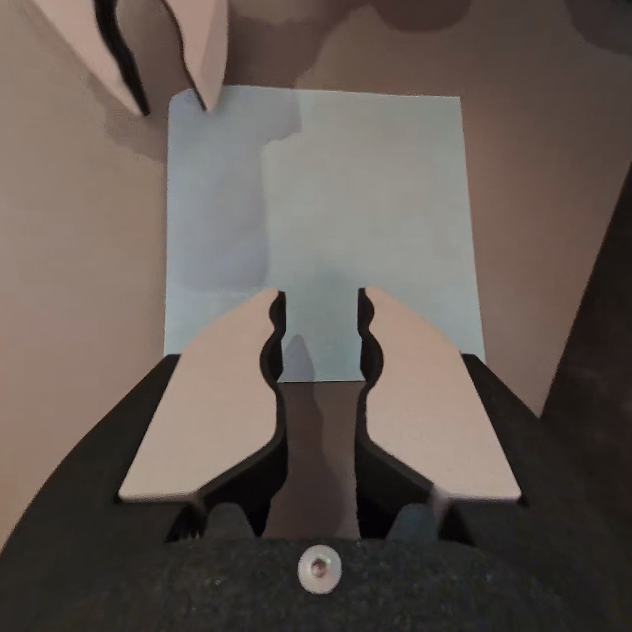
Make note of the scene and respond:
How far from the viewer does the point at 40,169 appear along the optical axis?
0.186m

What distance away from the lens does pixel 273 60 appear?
0.200 metres

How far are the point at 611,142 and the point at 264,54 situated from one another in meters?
0.197

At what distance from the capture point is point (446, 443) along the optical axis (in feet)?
0.228

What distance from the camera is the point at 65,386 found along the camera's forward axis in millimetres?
167

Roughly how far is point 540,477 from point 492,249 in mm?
145

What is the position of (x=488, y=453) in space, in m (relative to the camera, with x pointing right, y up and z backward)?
(0.033, -0.026, -0.067)

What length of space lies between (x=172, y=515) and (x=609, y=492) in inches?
7.56

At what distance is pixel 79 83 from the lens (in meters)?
0.195

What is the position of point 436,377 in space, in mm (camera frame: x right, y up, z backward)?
(29, -15, -85)

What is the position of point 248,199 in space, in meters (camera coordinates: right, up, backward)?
(-0.034, 0.059, -0.185)

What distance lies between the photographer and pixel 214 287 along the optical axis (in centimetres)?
17.7

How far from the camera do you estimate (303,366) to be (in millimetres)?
171

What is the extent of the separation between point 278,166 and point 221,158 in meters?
0.029

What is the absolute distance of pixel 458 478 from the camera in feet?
0.208

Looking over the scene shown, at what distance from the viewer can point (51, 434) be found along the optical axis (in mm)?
164

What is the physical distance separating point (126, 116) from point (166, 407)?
181mm

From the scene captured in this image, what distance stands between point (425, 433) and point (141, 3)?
0.872 ft
